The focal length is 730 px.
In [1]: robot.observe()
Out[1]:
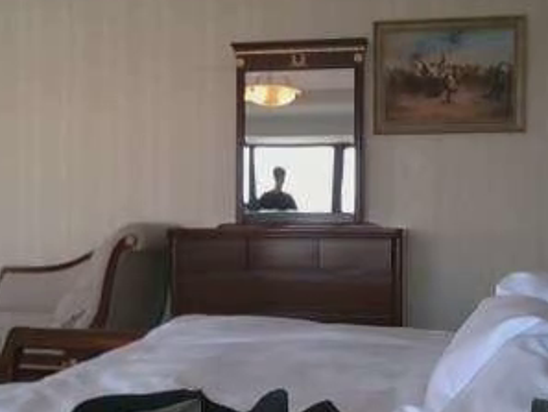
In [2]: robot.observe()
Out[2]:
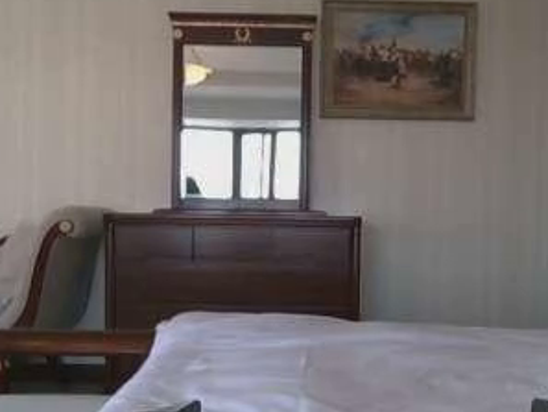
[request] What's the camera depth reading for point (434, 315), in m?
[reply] 3.73 m
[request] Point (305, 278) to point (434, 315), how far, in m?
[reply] 0.87 m
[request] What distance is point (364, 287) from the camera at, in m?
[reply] 3.75 m
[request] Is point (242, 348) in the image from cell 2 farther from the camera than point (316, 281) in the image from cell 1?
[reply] No
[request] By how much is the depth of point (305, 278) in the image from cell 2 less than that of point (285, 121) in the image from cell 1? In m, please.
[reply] 0.71 m
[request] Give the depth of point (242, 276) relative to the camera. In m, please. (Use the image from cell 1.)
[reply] 3.55 m
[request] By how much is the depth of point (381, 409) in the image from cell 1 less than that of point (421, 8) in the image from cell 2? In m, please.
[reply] 2.70 m
